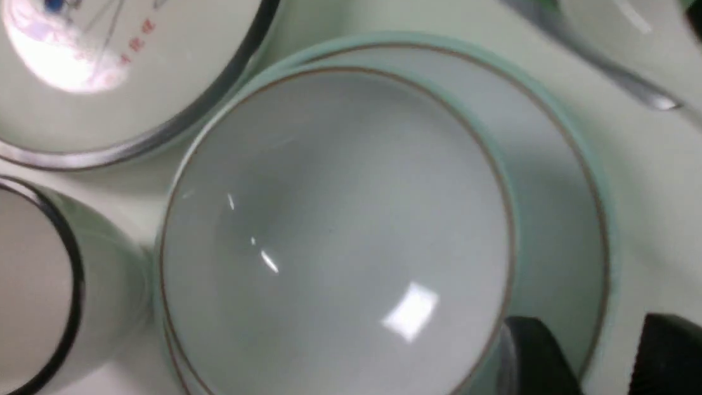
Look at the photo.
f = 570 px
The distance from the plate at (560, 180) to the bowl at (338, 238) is 91 mm.
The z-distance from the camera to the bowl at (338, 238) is 237 mm.
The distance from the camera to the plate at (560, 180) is 219 mm.
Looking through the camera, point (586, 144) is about 223 mm away.
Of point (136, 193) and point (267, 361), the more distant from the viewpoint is point (136, 193).
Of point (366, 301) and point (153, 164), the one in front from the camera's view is point (366, 301).
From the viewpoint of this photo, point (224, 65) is 254 mm away.
